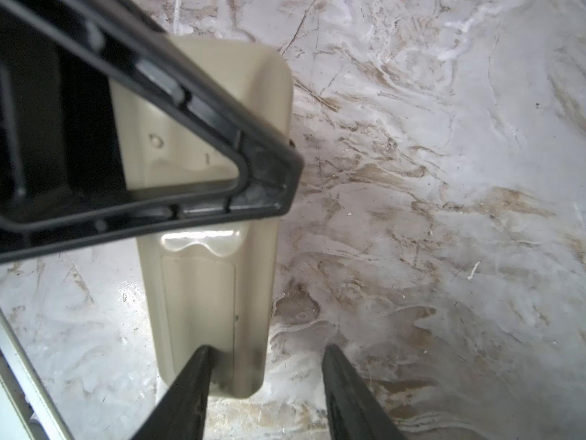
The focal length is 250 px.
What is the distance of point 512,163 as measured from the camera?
0.255 metres

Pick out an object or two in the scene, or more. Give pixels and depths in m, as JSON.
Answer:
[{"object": "marbled table", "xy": [455, 228], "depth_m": 0.233}]

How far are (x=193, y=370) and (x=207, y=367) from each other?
0.012m

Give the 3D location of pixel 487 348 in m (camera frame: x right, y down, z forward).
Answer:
(0.149, 0.094, 0.211)

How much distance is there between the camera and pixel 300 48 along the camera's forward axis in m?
0.266

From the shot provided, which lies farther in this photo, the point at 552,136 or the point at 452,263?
the point at 552,136

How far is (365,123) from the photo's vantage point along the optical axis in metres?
0.251

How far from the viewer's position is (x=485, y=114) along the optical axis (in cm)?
26.6

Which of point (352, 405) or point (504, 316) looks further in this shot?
point (504, 316)

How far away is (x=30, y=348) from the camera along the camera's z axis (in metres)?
0.174

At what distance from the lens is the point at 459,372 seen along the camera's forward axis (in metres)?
0.205

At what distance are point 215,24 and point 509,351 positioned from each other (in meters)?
0.395

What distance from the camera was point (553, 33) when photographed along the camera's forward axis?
0.301 meters

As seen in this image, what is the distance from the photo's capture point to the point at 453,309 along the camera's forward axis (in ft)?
0.709

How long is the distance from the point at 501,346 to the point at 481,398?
0.132ft

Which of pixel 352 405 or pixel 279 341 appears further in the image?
pixel 279 341

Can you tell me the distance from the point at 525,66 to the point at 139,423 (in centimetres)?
47.2

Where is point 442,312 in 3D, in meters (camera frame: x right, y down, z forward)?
(0.119, 0.070, 0.214)
